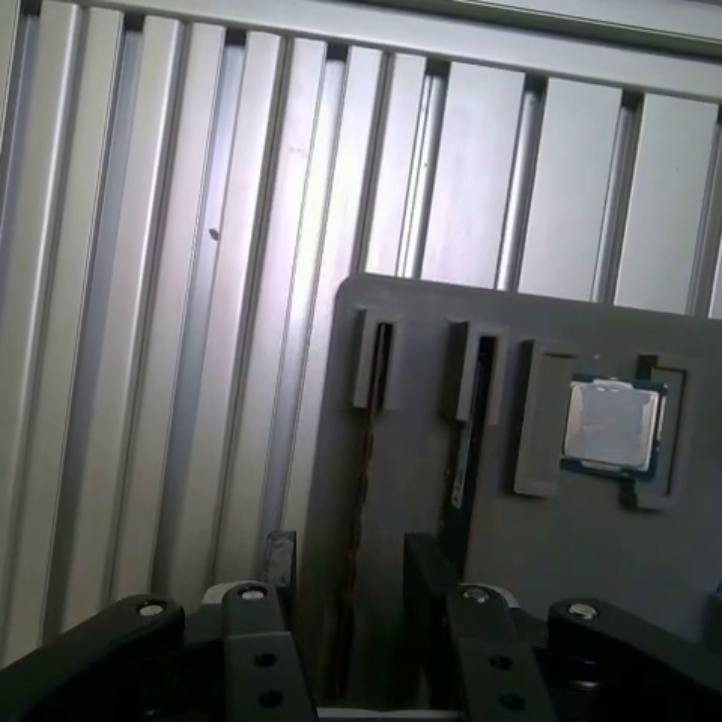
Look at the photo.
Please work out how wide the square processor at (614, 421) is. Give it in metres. 0.033 m
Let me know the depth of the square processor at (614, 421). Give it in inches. 8.6 in
